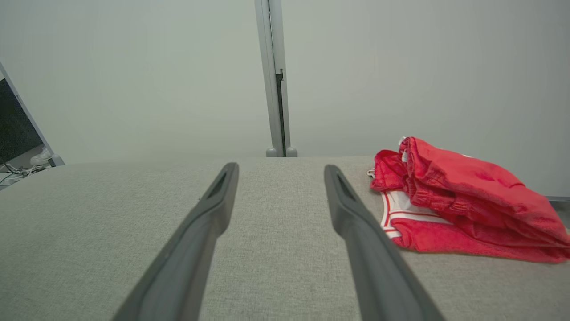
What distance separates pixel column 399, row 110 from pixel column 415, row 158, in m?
0.465

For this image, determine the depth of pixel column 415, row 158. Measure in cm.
26.6

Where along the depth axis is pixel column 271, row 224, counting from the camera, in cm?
29.5

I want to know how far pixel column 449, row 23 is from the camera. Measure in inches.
21.4

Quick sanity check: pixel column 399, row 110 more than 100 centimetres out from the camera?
Nope

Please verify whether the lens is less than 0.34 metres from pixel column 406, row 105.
Nope

